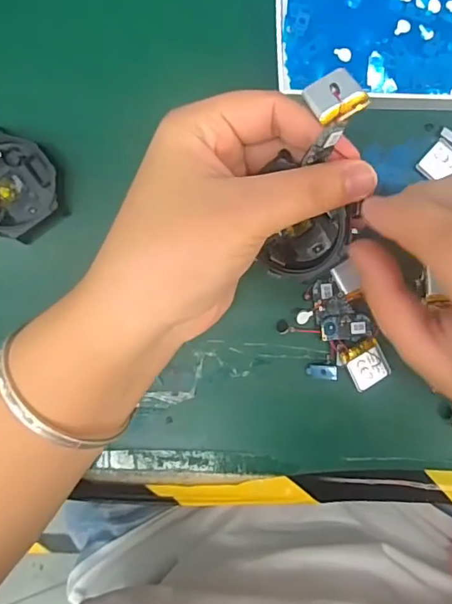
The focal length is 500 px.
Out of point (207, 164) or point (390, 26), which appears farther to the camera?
point (390, 26)

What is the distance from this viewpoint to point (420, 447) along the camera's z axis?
0.273 m

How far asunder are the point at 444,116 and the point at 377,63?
0.047m

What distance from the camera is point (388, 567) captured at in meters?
0.317

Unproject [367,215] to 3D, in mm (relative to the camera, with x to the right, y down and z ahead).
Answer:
(52, -32, 175)

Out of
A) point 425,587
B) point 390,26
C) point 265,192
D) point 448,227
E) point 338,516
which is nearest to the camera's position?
point 448,227

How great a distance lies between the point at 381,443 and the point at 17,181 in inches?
9.38

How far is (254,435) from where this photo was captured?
0.282 metres

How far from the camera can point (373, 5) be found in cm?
24.8

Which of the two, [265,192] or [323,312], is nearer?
[265,192]

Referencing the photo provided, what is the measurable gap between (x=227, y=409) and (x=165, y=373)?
38 mm

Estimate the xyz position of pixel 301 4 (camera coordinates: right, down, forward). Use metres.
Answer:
(0.041, -0.160, 0.253)

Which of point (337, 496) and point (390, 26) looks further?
point (337, 496)

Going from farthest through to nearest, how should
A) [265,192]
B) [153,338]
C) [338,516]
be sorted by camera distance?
[338,516], [153,338], [265,192]

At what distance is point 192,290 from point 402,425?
157mm

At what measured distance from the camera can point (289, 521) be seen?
0.373 m

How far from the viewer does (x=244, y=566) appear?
1.086ft

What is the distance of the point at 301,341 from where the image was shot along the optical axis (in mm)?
275

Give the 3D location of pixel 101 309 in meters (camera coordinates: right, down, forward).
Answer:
(-0.044, 0.002, 0.197)

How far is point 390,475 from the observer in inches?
10.93

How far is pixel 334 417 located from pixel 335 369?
27 millimetres

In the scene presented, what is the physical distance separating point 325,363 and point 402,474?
77mm

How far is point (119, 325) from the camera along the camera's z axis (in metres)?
0.193
